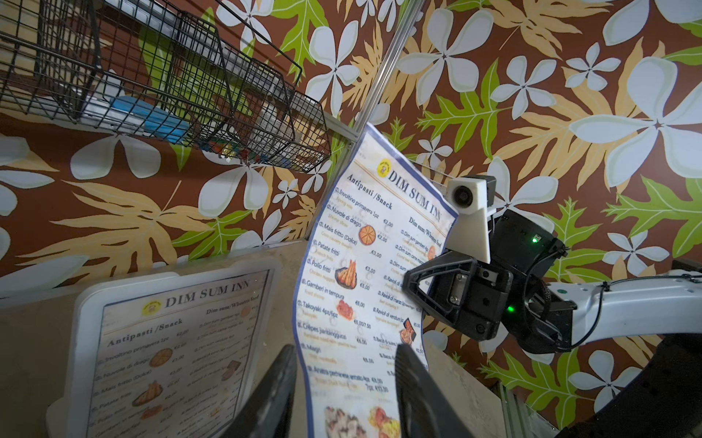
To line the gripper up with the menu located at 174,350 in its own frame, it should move 153 mm left and 106 mm down.
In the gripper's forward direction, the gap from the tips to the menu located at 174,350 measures 79 mm.
